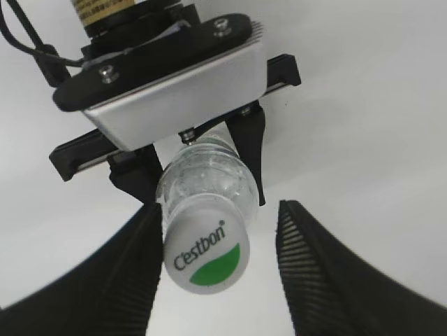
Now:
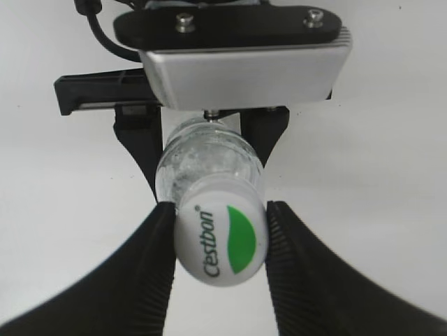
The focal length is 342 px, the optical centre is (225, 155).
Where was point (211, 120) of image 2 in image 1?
[190, 143]
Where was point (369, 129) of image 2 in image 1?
[362, 93]
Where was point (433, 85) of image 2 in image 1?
[412, 26]
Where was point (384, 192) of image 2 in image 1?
[400, 149]
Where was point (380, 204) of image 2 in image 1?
[401, 162]
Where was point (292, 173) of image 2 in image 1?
[300, 161]
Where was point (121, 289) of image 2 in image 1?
on the gripper
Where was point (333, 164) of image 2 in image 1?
[338, 139]
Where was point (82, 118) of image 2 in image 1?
[86, 177]
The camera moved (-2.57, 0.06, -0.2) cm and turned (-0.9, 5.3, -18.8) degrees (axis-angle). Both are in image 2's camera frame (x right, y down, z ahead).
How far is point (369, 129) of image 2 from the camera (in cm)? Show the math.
Match in image 1: (362, 93)
Lens distortion: small
Without the rotation = (362, 93) rotated by (0.9, -5.3, 18.8) degrees = (340, 131)
Parallax in x = 340 - 369 = -29 px
Pixels from centre = 340 - 225 = 115 px
Depth = (focal length · move right - pixels from centre · move ahead) / parallax = (342 · (-2.57) - 115 · (-0.2)) / (-29) = (-878.94 - (-23)) / (-29) = -855.94 / (-29) = 29.5 cm
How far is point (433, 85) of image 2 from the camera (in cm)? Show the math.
Match in image 1: (412, 26)
Lens distortion: small
Without the rotation = (412, 26) rotated by (0.9, -5.3, 18.8) degrees = (404, 86)
Parallax in x = 404 - 433 = -29 px
Pixels from centre = 404 - 225 = 179 px
Depth = (focal length · move right - pixels from centre · move ahead) / parallax = (342 · (-2.57) - 179 · (-0.2)) / (-29) = (-878.94 - (-35.8)) / (-29) = -843.14 / (-29) = 29.1 cm
